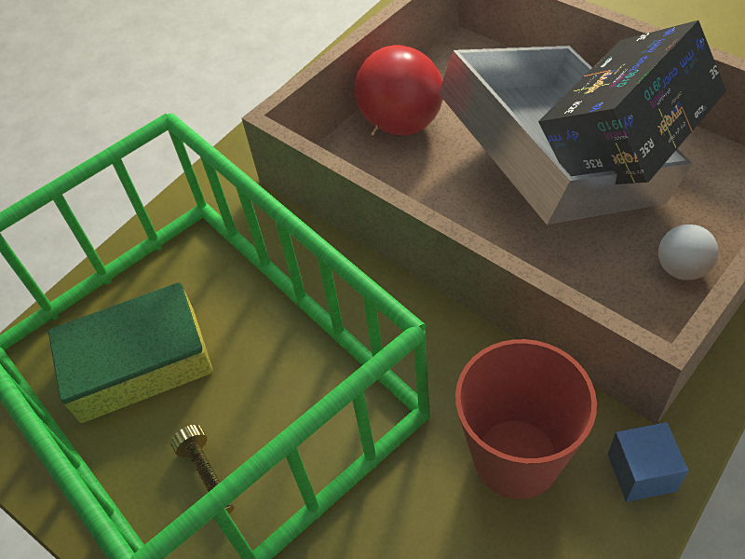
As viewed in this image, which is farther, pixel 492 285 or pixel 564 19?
pixel 564 19

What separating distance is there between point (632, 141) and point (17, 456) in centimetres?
49.9

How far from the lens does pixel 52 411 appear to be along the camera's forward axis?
0.59 m

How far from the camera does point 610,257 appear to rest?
629 mm

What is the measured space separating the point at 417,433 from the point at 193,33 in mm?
1663

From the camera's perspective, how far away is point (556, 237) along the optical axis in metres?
0.65

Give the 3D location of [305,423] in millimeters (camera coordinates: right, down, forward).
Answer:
(-37, 80, 436)

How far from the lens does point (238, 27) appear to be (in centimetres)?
196.5

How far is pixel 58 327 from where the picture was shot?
0.59 m

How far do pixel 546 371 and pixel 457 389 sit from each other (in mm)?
66

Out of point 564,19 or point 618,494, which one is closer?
point 618,494

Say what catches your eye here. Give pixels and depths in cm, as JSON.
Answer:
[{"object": "block", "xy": [647, 461], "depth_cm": 49.2}, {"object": "cup", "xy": [523, 414], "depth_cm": 54.2}]

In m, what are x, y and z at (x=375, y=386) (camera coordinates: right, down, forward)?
(0.002, 0.079, 0.580)

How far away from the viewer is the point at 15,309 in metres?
1.48

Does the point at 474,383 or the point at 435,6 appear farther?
the point at 435,6

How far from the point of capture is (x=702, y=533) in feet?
3.69

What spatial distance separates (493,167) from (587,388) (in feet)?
0.93

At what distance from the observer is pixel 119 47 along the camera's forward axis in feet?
6.42
